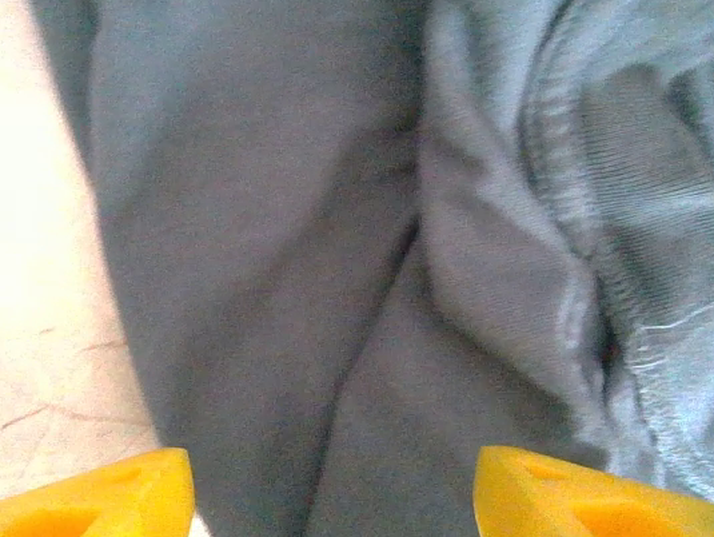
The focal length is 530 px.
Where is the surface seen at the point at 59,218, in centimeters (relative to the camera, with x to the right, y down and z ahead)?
(-6.5, -1.1, 11.1)

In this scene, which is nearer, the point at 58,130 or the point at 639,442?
the point at 58,130

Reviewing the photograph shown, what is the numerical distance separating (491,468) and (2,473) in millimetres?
104

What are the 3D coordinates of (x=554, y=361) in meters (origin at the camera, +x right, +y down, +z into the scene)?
(0.039, 0.018, 0.104)

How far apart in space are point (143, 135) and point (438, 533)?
0.100 metres

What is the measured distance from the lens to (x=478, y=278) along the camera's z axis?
10.8cm

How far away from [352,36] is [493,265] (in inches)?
2.35

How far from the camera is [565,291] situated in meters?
0.108

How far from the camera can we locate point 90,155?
0.358ft

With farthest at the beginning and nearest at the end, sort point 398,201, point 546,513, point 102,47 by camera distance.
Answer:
point 398,201 → point 102,47 → point 546,513

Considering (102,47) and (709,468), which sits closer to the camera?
(102,47)

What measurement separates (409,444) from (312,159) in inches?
2.57

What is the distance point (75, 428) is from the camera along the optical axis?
11.4 centimetres

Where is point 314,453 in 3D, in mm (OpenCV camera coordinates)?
(-10, 42, 118)

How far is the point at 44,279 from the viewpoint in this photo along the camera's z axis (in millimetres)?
111

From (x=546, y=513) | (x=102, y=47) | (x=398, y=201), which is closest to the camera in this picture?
(x=546, y=513)

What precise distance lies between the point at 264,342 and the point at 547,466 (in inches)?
2.53

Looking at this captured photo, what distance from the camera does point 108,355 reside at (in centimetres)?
11.5

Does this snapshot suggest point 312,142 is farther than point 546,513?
Yes

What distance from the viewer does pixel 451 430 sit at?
0.359 ft

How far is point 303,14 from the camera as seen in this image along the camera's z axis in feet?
0.377

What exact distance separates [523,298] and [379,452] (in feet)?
0.145

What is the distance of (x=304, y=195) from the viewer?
0.118 meters
